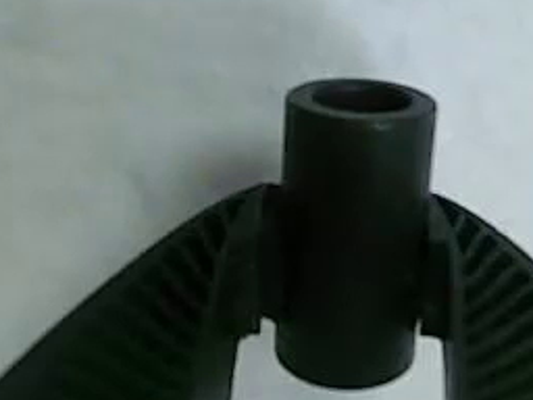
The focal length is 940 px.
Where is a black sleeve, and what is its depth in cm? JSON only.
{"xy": [357, 221], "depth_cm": 11.8}
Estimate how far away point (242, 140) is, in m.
0.15
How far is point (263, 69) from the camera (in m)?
0.14
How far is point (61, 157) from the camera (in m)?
0.15
